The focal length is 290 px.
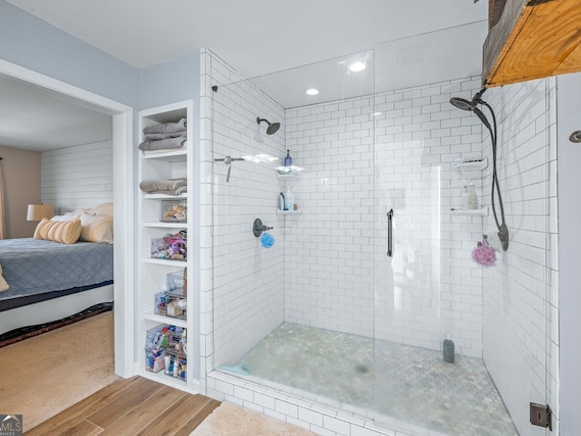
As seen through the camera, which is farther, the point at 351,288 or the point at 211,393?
the point at 351,288

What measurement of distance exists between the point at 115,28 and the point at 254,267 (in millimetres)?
2004

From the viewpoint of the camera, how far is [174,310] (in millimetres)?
2228

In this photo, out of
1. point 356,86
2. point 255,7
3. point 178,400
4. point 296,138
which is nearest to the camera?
point 255,7

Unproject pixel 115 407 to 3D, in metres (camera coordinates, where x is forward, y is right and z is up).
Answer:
(1.89, -1.17, -1.28)

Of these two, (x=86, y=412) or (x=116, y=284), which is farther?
(x=116, y=284)

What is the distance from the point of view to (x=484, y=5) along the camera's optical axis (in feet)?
5.38

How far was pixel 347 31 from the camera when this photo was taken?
73.8 inches

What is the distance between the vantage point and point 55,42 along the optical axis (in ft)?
5.75

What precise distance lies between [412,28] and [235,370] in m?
2.66

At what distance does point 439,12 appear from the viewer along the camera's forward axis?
1700mm

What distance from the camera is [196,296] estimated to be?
82.7 inches

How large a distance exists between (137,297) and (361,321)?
1926mm

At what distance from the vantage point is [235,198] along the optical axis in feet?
7.75

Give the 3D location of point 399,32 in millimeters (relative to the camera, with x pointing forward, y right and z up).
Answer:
(1896, 719, 1224)

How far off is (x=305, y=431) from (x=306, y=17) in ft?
8.19

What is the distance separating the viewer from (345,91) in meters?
2.48

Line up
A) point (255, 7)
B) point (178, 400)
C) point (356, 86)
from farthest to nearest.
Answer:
1. point (356, 86)
2. point (178, 400)
3. point (255, 7)

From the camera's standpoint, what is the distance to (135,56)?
6.96ft

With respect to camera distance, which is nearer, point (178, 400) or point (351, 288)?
point (178, 400)

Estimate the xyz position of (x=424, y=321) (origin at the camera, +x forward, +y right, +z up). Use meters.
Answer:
(2.00, 0.93, -0.72)

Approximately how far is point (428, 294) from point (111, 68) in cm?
281

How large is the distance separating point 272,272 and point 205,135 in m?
1.39
